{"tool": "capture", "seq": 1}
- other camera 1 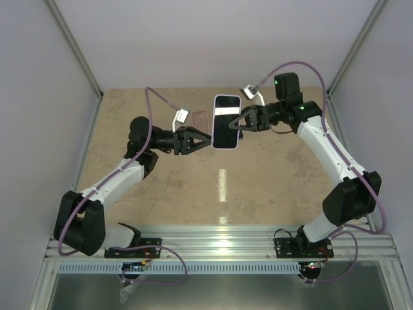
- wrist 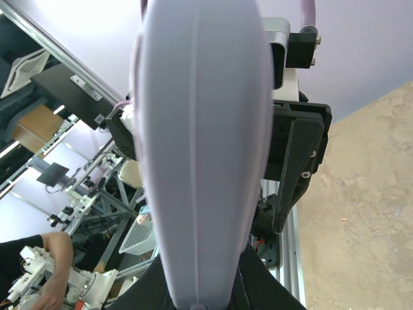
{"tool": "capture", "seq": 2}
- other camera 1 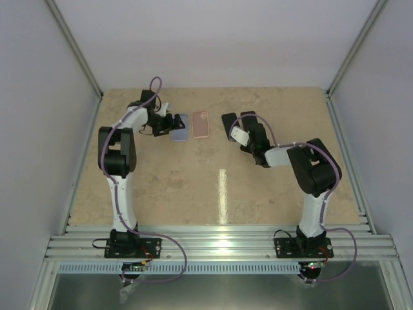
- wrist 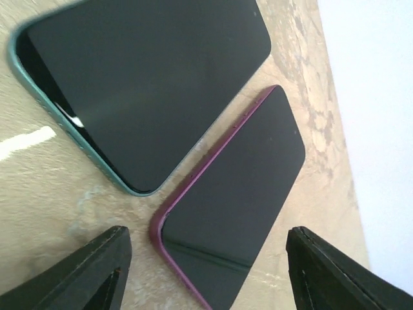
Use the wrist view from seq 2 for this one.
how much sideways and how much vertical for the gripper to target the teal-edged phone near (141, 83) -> 0.027 metres left, 0.053 metres up.
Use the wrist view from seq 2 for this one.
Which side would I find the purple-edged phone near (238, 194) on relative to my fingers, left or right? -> Right.
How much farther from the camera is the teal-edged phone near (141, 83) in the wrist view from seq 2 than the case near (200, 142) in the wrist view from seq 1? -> 0.057 metres.
